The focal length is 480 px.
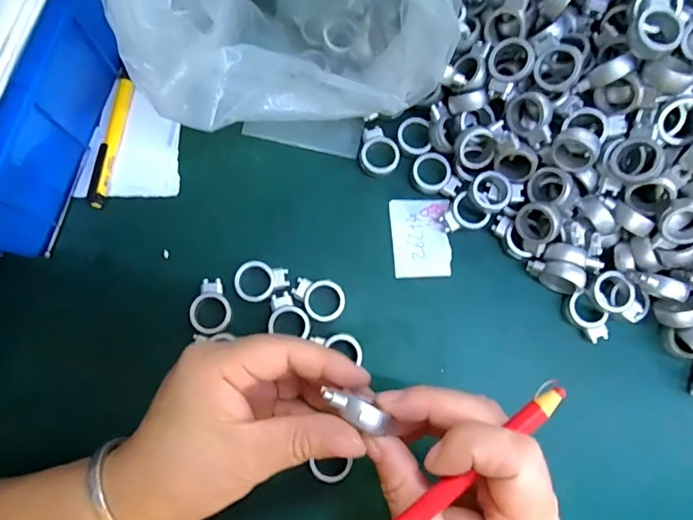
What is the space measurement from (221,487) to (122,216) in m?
0.195

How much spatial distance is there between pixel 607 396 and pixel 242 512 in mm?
239

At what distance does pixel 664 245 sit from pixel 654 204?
0.087 ft

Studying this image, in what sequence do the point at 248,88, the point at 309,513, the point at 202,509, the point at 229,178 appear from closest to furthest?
the point at 202,509
the point at 248,88
the point at 309,513
the point at 229,178

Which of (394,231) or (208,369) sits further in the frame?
(394,231)

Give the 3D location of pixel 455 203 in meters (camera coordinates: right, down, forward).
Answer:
(0.072, -0.037, 0.318)

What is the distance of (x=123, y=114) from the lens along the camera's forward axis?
1.031 feet

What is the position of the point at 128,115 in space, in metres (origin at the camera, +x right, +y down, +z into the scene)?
(-0.148, -0.098, 0.315)

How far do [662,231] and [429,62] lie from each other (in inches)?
6.63

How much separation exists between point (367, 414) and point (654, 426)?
0.217 meters

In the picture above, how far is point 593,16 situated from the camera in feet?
0.968

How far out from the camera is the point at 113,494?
0.198m

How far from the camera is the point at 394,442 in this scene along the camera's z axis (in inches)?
8.43

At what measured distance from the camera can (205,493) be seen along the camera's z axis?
19.4 cm

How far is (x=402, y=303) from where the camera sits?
0.311m

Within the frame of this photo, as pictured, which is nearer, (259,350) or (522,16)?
(259,350)

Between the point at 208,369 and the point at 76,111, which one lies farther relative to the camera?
the point at 76,111

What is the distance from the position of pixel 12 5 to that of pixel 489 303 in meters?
0.302

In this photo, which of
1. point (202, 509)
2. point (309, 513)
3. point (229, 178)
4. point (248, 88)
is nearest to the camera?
point (202, 509)

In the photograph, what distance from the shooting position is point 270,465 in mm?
200

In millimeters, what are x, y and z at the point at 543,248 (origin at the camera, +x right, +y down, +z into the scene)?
(125, -7, 309)

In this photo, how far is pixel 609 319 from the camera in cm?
31.3

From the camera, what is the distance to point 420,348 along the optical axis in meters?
0.307
